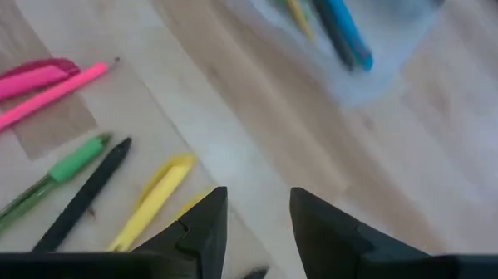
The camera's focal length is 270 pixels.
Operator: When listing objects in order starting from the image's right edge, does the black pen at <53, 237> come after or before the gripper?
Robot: After.
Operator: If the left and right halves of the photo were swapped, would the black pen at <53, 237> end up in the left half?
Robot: No.
